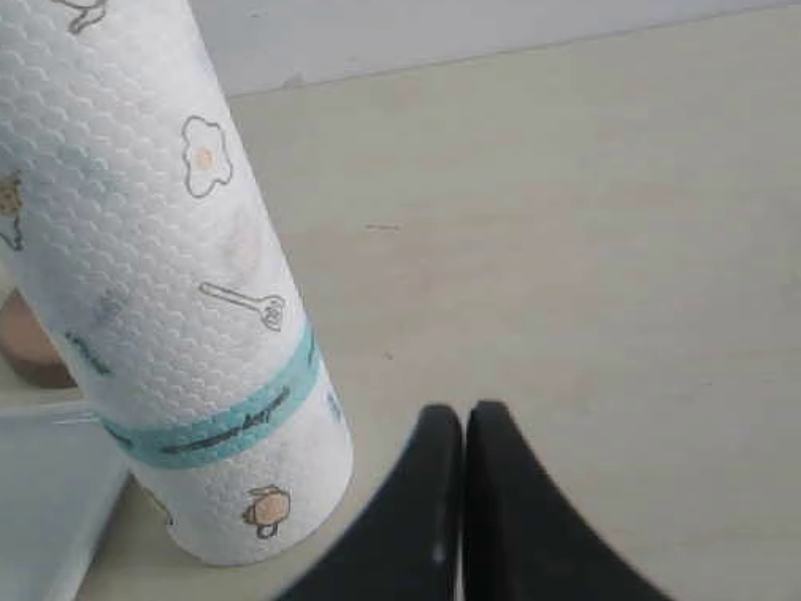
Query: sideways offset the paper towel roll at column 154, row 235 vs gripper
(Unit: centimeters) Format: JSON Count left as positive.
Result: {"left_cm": 9.1}
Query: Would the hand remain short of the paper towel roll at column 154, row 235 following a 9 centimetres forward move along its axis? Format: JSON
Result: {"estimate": true}
